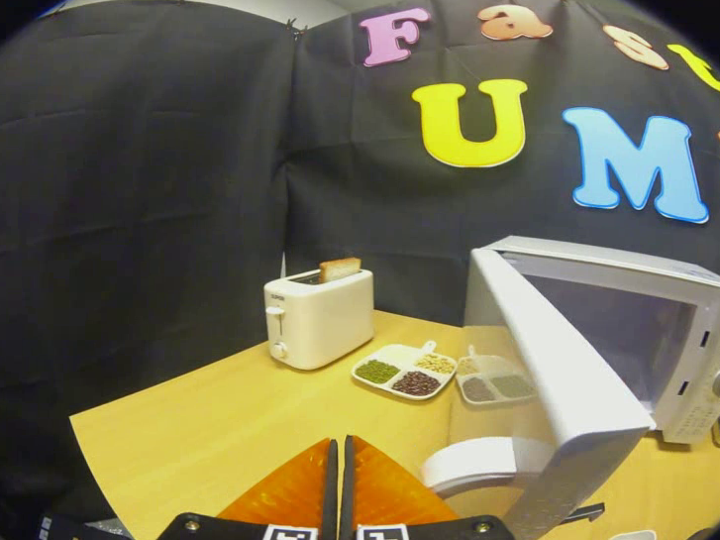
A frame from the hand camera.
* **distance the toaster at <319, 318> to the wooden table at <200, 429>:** 274 mm
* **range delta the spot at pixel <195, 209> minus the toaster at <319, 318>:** 268 mm
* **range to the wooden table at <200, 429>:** 351 mm
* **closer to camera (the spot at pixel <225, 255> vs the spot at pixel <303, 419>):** the spot at pixel <303, 419>
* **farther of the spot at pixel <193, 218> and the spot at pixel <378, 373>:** the spot at pixel <193, 218>
